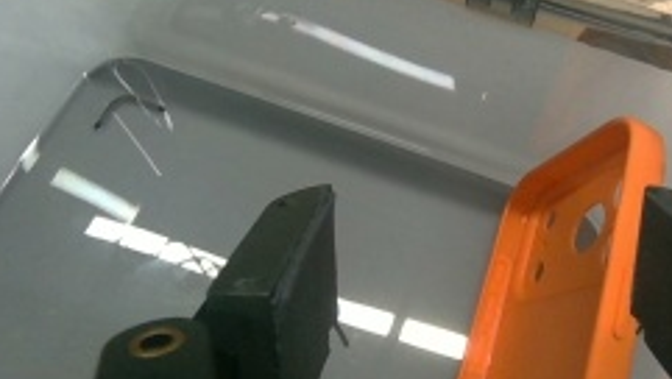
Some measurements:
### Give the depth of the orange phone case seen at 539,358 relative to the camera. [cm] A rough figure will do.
17 centimeters

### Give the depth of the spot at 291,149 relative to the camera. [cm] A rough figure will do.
25 centimeters

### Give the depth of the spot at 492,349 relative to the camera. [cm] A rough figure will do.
20 centimeters

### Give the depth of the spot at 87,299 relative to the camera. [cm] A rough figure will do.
23 centimeters

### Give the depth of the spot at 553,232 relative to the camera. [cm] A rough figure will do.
20 centimeters

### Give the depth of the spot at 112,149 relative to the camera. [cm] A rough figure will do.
26 centimeters

